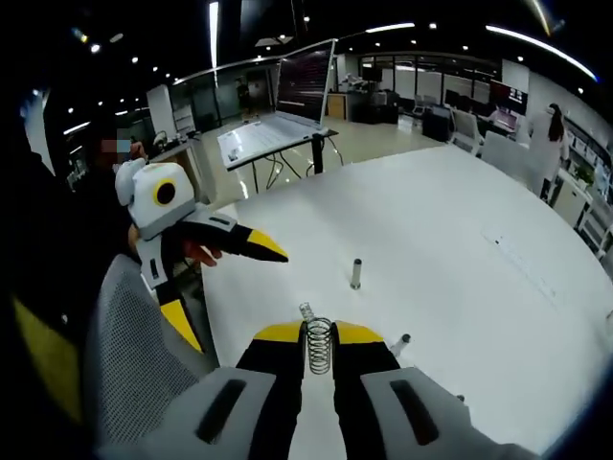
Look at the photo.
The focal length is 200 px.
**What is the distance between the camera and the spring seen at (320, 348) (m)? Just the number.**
0.114

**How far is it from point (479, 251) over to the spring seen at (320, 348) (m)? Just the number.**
0.404

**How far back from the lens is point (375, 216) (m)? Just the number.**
0.433

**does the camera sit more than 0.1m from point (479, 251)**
Yes.

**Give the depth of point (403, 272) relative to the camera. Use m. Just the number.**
0.316

